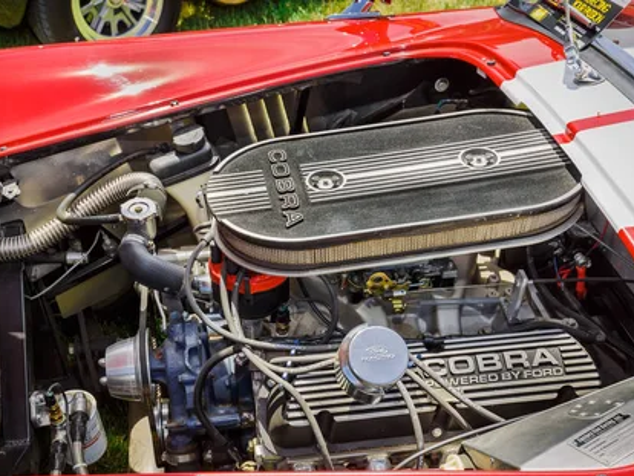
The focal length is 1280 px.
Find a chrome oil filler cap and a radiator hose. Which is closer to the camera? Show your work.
Chrome oil filler cap: pixel (371, 361), depth ≈ 159.6 cm
Radiator hose: pixel (40, 231), depth ≈ 193.9 cm
Compare the depths: 159.6 < 193.9
Closer to the camera: chrome oil filler cap
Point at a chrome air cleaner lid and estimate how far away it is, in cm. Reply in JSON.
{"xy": [391, 193], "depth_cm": 171.6}
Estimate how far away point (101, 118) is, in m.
1.983
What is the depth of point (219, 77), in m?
2.039
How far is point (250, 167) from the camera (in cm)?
178.1
